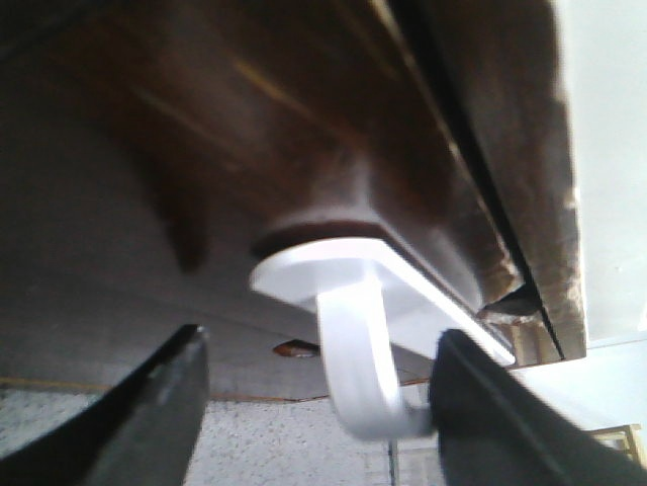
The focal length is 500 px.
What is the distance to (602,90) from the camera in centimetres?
7.5

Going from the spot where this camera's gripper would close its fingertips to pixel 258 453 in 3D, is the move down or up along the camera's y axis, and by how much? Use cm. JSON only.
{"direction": "down", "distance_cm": 12.3}

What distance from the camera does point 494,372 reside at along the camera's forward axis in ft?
0.306

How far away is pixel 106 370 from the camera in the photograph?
18.5 centimetres

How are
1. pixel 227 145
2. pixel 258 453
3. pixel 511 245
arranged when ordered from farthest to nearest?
pixel 258 453
pixel 511 245
pixel 227 145

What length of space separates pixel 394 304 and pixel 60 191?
81mm

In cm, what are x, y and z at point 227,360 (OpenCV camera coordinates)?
(-3.8, 5.4, 19.5)

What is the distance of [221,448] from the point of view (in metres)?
0.309

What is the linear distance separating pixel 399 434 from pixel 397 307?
31 millimetres

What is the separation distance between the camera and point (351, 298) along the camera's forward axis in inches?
4.28

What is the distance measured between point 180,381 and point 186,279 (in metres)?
0.023

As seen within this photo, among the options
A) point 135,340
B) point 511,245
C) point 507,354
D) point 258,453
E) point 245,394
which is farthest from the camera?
point 258,453

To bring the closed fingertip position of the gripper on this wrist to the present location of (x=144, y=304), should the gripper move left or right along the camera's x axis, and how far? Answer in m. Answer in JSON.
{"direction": "left", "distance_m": 0.043}

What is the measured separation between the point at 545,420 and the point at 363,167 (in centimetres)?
4.9

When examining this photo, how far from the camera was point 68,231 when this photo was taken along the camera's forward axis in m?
0.083

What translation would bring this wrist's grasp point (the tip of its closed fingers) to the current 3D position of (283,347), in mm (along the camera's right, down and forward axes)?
(-15, 13, 68)

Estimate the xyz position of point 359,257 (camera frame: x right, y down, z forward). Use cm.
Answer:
(0.7, 0.7, 9.6)

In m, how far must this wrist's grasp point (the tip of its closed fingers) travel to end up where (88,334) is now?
0.069

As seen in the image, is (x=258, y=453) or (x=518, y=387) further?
(x=258, y=453)

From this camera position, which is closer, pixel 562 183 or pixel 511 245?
pixel 562 183

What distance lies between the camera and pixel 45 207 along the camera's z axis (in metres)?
0.076

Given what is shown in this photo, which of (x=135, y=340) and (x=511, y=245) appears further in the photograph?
(x=135, y=340)

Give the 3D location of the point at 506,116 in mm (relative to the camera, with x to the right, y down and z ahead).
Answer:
(24, -14, 67)

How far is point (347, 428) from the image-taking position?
10.8cm

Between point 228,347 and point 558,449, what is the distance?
0.123 metres

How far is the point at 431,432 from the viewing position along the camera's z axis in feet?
0.383

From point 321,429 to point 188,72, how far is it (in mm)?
425
